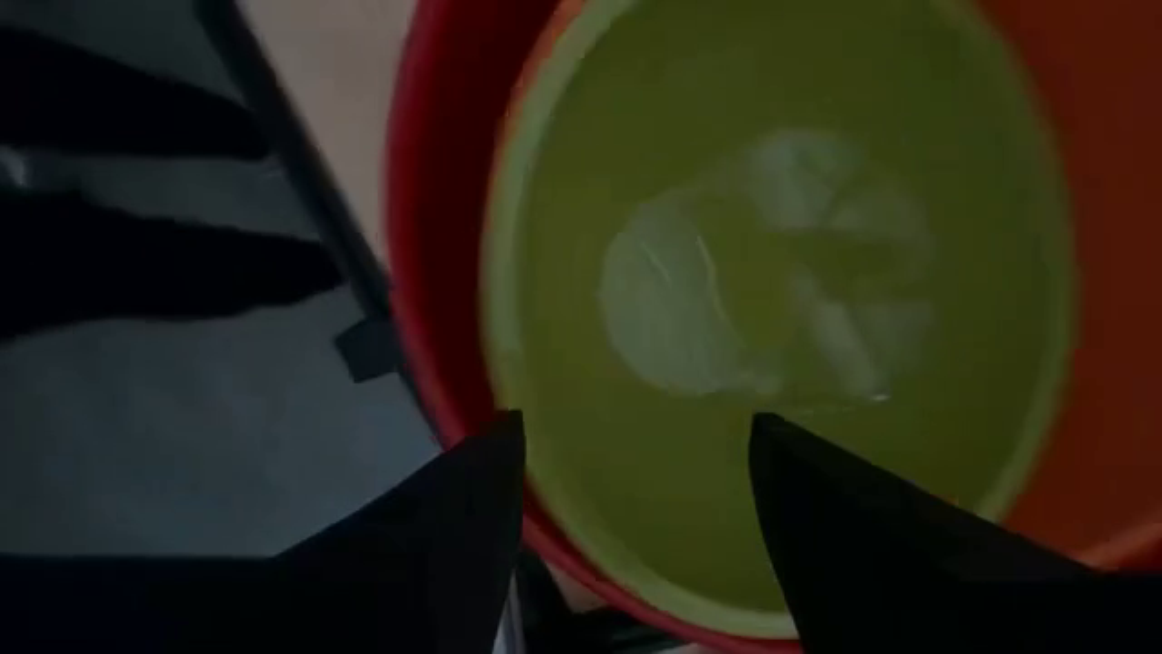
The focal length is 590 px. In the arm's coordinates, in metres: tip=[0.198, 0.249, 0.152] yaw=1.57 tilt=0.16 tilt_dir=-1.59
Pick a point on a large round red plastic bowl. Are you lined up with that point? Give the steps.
Large round red plastic bowl: pixel (1115, 144)
Where the gripper would land: (660, 294)
Error right in the picture ≈ 0.127 m
Error up in the picture ≈ 0.047 m
Picture right, in the arm's axes = (cos(yaw), sin(yaw)) = (cos(1.57), sin(1.57)) = (0.001, 1.000)
Picture up, in the arm's axes = (-sin(yaw), cos(yaw)) = (-1.000, 0.001)
Move = error right × picture right + error up × picture up = 0.127 × (0.001, 1.000) + 0.047 × (-1.000, 0.001) = (-0.047, 0.127) m
Target = tip + move = (0.198, 0.249) + (-0.047, 0.127) = (0.151, 0.376) m
Length of the move = √((-0.047)² + 0.127²) = 0.135 m
Lined up (within 0.02 m)? 0.135 ≥ 0.02, so no
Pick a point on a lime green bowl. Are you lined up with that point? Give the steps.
Lime green bowl: pixel (776, 238)
Where the gripper would land: (660, 294)
Error right in the picture ≈ 0.037 m
Error up in the picture ≈ 0.016 m
Picture right, in the arm's axes = (cos(yaw), sin(yaw)) = (cos(1.57), sin(1.57)) = (0.001, 1.000)
Picture up, in the arm's axes = (-sin(yaw), cos(yaw)) = (-1.000, 0.001)
Move = error right × picture right + error up × picture up = 0.037 × (0.001, 1.000) + 0.016 × (-1.000, 0.001) = (-0.016, 0.037) m
Target = tip + move = (0.198, 0.249) + (-0.016, 0.037) = (0.182, 0.286) m
Length of the move = √((-0.016)² + 0.037²) = 0.040 m
Lined up (within 0.02 m)? 0.040 ≥ 0.02, so no
